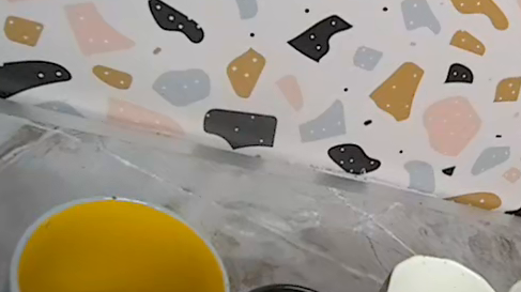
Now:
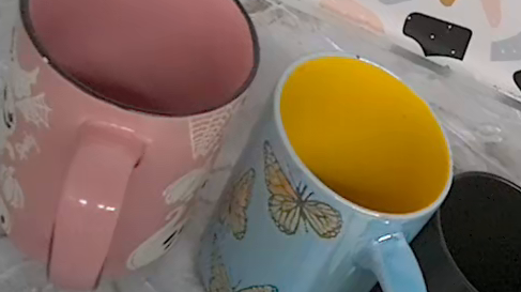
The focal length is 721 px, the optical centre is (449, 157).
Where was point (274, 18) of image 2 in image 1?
[51, 146]
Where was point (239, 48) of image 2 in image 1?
out of view
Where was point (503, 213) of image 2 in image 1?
out of view
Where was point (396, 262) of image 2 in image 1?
out of view
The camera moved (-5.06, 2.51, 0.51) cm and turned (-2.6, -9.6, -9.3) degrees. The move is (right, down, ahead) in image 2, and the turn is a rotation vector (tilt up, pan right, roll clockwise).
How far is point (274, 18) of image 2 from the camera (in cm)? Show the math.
Same point in image 1: (51, 146)
Lens distortion: small, but non-square pixels can throw off triangulation
Depth by eye ≈ 49.8 cm
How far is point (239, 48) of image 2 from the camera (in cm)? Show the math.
Same point in image 1: out of view, so can't triangulate
Depth by eye ≈ 30.2 cm
